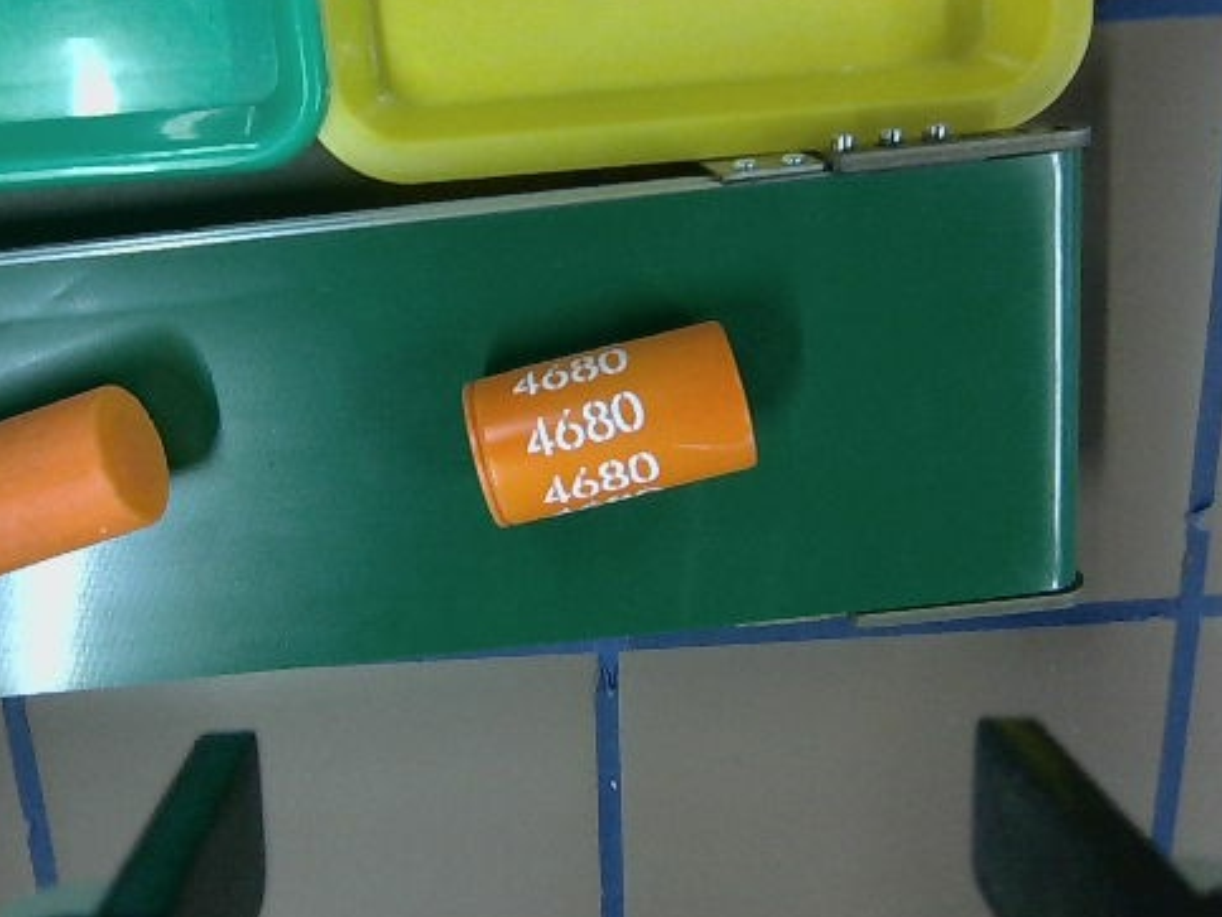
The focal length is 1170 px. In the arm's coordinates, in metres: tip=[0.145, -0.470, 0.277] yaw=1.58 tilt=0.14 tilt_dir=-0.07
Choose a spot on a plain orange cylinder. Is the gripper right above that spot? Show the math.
Plain orange cylinder: at (59, 478)
Spot straight below the gripper: (570, 368)
Gap right in the picture: about -0.155 m
Gap up in the picture: about -0.028 m
Picture right, in the arm's axes = (cos(yaw), sin(yaw)) = (cos(1.58), sin(1.58)) = (-0.009, 1.000)
Picture up, in the arm's axes = (-sin(yaw), cos(yaw)) = (-1.000, -0.009)
Move = gap right * picture right + gap up * picture up = -0.155 * (-0.009, 1.000) + (-0.028) * (-1.000, -0.009) = (0.029, -0.155) m
New position = tip + move = (0.145, -0.470) + (0.029, -0.155) = (0.174, -0.625) m
Distance to move = sqrt(0.029^2 + (-0.155)^2) = 0.158 m
Lined up (within 0.02 m)? 0.158 >= 0.02, so no
